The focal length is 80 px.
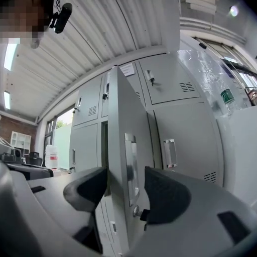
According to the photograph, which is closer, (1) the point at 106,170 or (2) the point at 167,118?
(1) the point at 106,170

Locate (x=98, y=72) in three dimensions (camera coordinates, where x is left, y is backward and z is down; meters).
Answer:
(0.598, -1.249, -1.118)

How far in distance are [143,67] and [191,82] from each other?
0.322 m

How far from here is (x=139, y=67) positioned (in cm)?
44.4

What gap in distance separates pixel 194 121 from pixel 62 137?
2547 millimetres

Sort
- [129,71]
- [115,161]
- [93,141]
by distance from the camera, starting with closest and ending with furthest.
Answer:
[115,161] < [93,141] < [129,71]

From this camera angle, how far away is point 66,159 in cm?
146.4

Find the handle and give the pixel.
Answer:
[129,161]

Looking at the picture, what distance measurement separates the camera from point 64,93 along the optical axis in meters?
1.505

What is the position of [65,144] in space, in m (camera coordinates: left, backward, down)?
(1.588, -1.579, 0.401)

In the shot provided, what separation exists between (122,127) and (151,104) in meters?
0.298

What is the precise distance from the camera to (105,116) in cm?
42.3

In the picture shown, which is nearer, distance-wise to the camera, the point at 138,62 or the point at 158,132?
the point at 158,132

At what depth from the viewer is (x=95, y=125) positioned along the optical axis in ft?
1.418

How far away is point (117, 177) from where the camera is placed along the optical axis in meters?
0.082

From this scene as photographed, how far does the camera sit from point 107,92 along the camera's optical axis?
1.552 ft

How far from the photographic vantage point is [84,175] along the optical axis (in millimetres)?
60

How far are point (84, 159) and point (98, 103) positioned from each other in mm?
371
